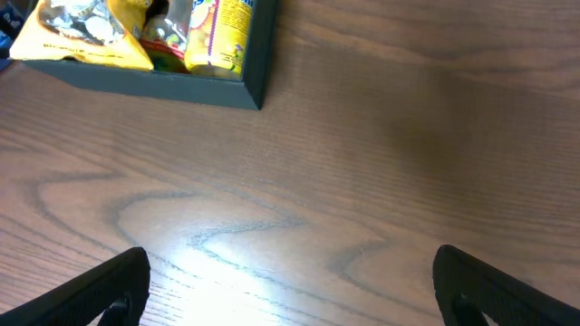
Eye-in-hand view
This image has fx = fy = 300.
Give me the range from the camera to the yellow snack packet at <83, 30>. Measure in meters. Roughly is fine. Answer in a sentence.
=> The depth is 0.24 meters.
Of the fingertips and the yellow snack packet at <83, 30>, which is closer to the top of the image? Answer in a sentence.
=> The yellow snack packet at <83, 30> is closer to the top edge than the fingertips.
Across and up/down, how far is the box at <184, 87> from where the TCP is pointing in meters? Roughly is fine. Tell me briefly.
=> 0.09 meters left and 0.02 meters up, roughly.
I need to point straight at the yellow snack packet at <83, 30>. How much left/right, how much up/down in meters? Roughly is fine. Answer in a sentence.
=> Move 0.17 meters left and 0.07 meters up.
